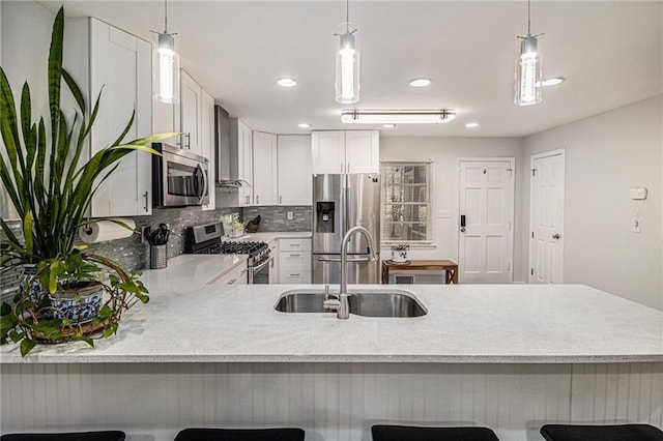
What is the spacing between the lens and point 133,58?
229 cm

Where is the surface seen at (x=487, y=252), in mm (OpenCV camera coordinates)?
(2355, 477, 6105)

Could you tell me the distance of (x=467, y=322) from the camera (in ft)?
5.14

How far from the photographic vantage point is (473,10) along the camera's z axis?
6.51 feet

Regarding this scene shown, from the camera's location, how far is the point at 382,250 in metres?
5.98

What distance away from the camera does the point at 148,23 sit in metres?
2.13

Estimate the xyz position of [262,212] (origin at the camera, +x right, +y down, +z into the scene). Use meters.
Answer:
(-1.02, -0.12, 5.99)

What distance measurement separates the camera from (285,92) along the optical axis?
11.4ft

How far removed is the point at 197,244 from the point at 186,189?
1101 millimetres

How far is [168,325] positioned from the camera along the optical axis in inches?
59.8

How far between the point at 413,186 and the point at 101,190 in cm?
462

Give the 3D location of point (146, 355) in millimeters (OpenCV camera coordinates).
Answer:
(-573, 419, 1252)

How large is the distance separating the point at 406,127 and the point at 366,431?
4279 millimetres

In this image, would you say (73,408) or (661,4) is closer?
(73,408)

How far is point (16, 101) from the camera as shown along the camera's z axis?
1.85 metres

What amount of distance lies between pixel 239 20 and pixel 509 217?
5.20 m

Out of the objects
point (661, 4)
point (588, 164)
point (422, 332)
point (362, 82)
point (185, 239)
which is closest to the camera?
point (422, 332)

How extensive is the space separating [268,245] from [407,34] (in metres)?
2.95

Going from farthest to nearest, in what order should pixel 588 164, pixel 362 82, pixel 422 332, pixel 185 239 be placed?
pixel 588 164, pixel 185 239, pixel 362 82, pixel 422 332

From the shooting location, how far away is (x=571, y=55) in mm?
2570

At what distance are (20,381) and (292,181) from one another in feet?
14.5

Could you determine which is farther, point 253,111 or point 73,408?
point 253,111

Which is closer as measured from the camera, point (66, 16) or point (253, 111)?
point (66, 16)
